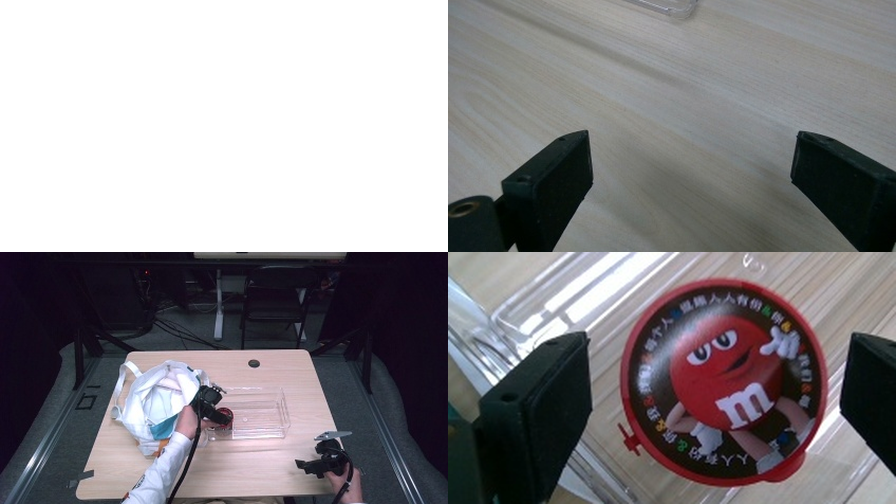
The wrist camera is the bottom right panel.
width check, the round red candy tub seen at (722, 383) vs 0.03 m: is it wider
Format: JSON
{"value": true}

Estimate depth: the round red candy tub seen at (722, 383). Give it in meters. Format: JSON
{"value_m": 0.101}

